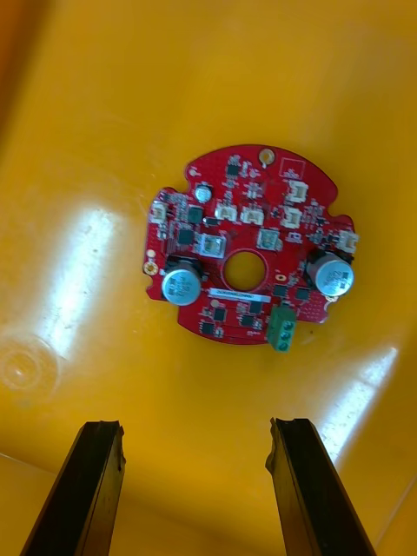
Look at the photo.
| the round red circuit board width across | 0.09 metres |
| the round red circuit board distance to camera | 0.15 metres |
